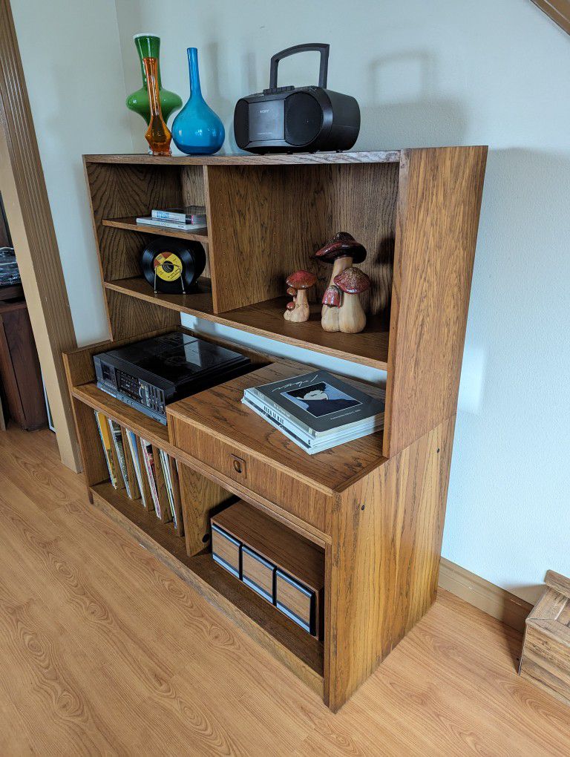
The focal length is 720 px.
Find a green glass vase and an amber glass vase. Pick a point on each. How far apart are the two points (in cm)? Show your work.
Green glass vase: at (142, 93), depth ≈ 189.9 cm
Amber glass vase: at (156, 119), depth ≈ 185.2 cm
Gap across the image ≈ 9.6 cm
Depth gap = 189.9 - 185.2 = 4.7 cm
Total distance = √(gap across the image² + depth gap²) = √(9.6² + 4.7²) = 10.7 cm
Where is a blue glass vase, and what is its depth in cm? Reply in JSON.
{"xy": [197, 119], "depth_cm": 175.7}
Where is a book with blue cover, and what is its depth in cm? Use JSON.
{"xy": [317, 410], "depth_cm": 162.1}
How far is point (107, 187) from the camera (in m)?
2.038
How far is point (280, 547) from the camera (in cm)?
181.9
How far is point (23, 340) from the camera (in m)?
2.724
